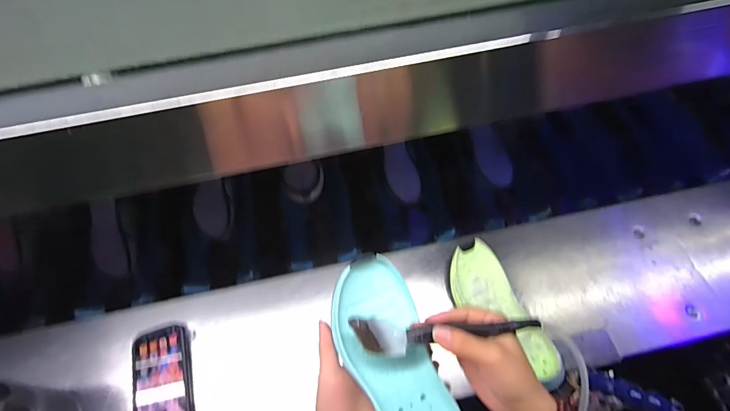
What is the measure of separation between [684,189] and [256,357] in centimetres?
86.8

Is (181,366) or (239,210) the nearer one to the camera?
(181,366)

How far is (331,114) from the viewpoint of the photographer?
1.518ft

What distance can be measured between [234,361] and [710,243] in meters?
0.835

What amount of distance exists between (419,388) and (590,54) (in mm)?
809

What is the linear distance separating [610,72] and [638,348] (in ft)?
1.872

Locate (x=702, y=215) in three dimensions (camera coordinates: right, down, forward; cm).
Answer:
(61.1, 1.7, 68.8)

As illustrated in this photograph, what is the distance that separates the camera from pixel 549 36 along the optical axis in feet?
0.998

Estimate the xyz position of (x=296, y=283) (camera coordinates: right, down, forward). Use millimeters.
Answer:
(-118, 134, 655)

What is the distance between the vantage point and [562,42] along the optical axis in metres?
0.835

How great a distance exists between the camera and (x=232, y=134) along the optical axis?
2.176 ft

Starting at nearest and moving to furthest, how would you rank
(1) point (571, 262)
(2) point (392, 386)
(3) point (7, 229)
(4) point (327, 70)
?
(4) point (327, 70) → (2) point (392, 386) → (1) point (571, 262) → (3) point (7, 229)

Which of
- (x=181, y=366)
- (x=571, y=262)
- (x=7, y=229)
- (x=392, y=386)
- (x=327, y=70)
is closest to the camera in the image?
(x=327, y=70)

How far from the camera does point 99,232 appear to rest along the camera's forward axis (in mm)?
725

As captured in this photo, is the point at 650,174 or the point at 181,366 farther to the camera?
the point at 650,174

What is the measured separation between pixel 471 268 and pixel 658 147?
525 mm

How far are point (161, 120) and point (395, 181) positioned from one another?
18.14 inches

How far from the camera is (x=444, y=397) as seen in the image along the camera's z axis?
14.34 inches

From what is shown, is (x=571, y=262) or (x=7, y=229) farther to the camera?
(x=7, y=229)

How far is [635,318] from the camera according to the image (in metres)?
0.598

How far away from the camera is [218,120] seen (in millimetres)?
663

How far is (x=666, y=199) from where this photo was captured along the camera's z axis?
71.8 centimetres

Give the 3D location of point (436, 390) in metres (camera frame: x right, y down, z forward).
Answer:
(0.069, 0.178, 0.367)
